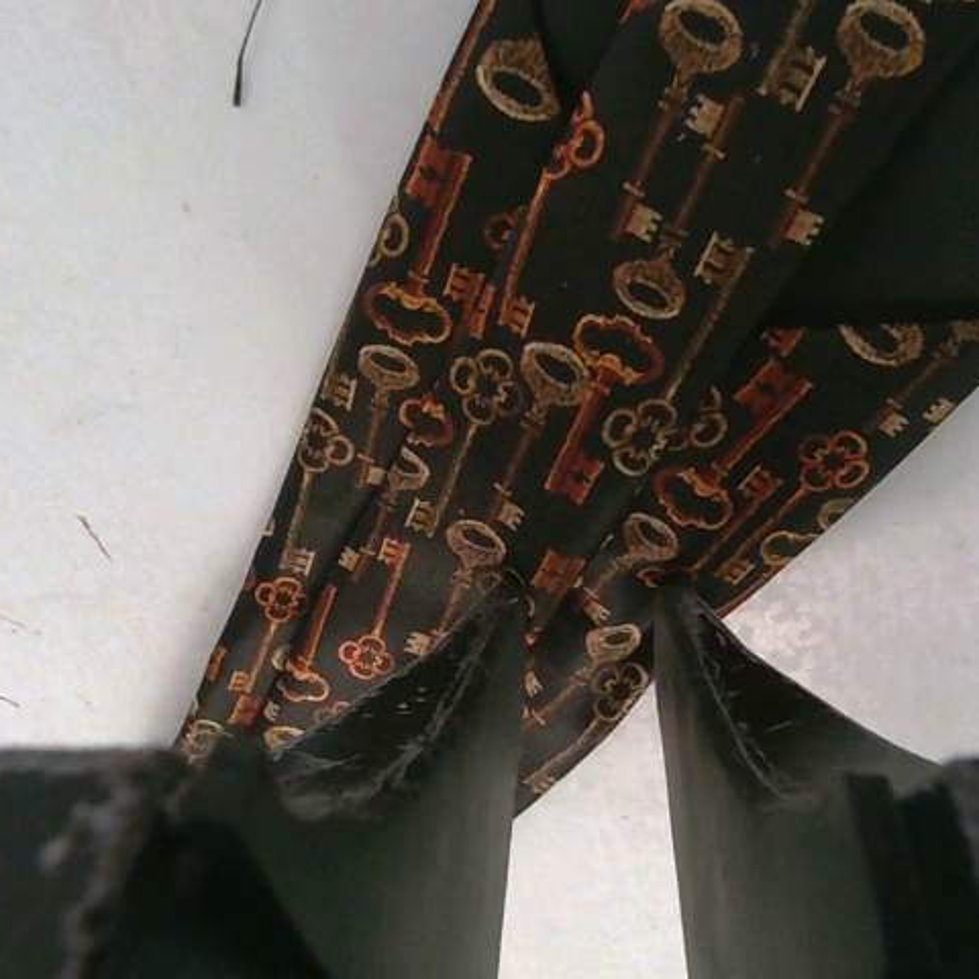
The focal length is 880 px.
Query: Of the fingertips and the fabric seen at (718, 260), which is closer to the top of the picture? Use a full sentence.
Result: The fabric seen at (718, 260) is nearer the top of the picture than the fingertips.
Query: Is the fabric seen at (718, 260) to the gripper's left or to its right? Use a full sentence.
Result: Relative to the gripper, the fabric seen at (718, 260) is on the right.
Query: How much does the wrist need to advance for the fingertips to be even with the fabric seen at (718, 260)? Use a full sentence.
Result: The approach-axis offset between the TCP and the fabric seen at (718, 260) is 1.2cm.
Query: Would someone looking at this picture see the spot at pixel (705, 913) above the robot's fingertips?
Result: No.
